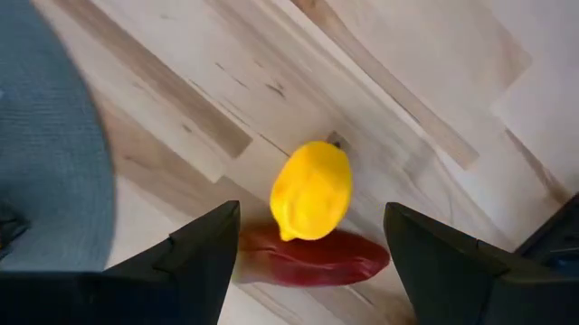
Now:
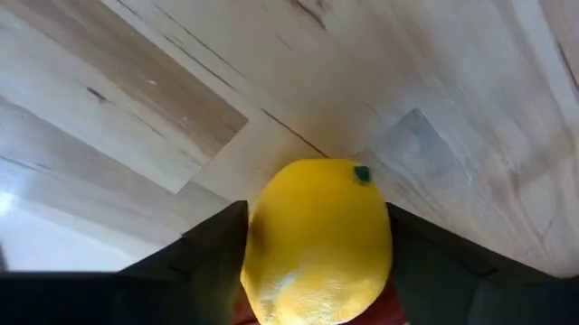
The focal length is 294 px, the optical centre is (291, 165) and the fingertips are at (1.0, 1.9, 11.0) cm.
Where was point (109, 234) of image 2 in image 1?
[175, 211]
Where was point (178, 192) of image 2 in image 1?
[216, 182]
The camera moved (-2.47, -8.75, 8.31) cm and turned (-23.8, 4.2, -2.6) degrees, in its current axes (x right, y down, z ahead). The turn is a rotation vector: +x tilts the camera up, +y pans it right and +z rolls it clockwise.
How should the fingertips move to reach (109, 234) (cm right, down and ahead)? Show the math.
Match in image 1: (175, 211)
Lens distortion: small
Corrected for the turn = (175, 211) rotated by (23.8, -4.2, 2.6) degrees = (146, 80)
Shift in y = 80 − 234 = -154 px
Pixels from centre = 80 − 165 = -85 px
Depth = (focal length × move down − pixels from centre × move ahead) ÷ shift = (294 × (-8.75) − (-85) × 8.31) ÷ (-154) = (-2572.5 − (-706.35)) ÷ (-154) = -1866.15 ÷ (-154) = 12.1 cm
Right of the camera = (x − centre x) × depth ÷ focal length = (109 − 291) × 12.1 ÷ 294 = -7.5 cm
Down from the camera = (y − centre y) × depth ÷ focal length = (234 − 165) × 12.1 ÷ 294 = 2.8 cm
From the fingertips = (right, down, depth) − fingertips = (-7.5, 2.8, 12.1) − (1.0, 1.9, 11.0) = (-8.5, 0.9, 1.1) cm
If I closed now, would that point be between the fingertips? no
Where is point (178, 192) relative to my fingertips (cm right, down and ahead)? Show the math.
Match in image 1: (216, 182)
Lens distortion: small
Corrected for the turn = (216, 182) rotated by (23.8, -4.2, 2.6) degrees = (188, 50)
Shift in y = 50 − 192 = -142 px
Pixels from centre = 50 − 165 = -115 px
Depth = (focal length × move down − pixels from centre × move ahead) ÷ shift = (294 × (-8.75) − (-115) × 8.31) ÷ (-142) = (-2572.5 − (-955.65)) ÷ (-142) = -1616.85 ÷ (-142) = 11.4 cm
Right of the camera = (x − centre x) × depth ÷ focal length = (178 − 291) × 11.4 ÷ 294 = -4.4 cm
Down from the camera = (y − centre y) × depth ÷ focal length = (192 − 165) × 11.4 ÷ 294 = 1.0 cm
From the fingertips = (right, down, depth) − fingertips = (-4.4, 1.0, 11.4) − (1.0, 1.9, 11.0) = (-5.4, -0.9, 0.4) cm
If I closed now, would that point be between the fingertips? no
